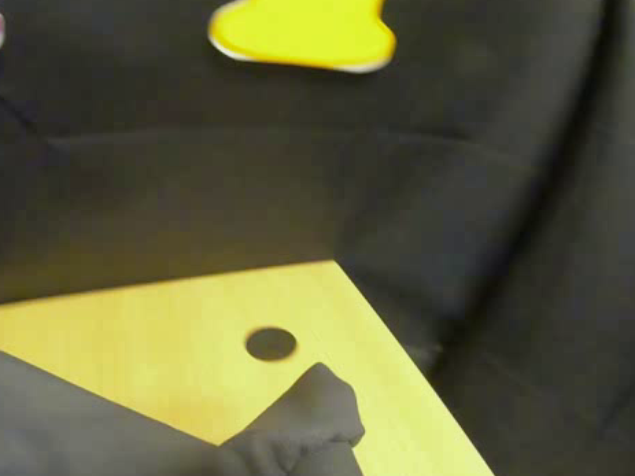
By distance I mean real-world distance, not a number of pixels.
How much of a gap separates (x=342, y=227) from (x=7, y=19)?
1.316 ft

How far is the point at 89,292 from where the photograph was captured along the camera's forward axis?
0.420 metres

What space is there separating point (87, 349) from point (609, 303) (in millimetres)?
630

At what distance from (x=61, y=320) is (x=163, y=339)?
0.376ft

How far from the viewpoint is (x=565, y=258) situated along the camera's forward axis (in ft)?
1.798

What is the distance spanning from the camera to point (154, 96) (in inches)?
11.92

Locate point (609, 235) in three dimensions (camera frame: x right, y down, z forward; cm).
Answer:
(39.2, -2.7, 49.7)

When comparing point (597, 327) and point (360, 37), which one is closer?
point (360, 37)

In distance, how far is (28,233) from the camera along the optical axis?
33.7 cm

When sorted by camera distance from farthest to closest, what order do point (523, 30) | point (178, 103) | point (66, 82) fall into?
1. point (523, 30)
2. point (178, 103)
3. point (66, 82)

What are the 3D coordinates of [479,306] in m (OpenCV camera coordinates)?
(0.262, 0.113, 0.666)

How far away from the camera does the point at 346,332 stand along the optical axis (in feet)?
1.365

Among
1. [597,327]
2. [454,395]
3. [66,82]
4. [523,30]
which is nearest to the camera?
[66,82]

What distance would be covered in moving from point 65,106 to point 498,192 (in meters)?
0.518

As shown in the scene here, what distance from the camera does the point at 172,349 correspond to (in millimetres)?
363

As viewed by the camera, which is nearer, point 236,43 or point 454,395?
point 236,43

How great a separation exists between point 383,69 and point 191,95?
0.558 ft

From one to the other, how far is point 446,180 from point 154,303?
1.207 ft

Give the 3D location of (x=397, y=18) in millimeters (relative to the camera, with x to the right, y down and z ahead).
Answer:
(75, -218, 334)

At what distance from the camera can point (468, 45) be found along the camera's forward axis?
38.2cm

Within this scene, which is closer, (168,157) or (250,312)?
(168,157)

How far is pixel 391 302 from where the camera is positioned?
26.06 inches

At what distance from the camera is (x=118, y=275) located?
42.2 centimetres
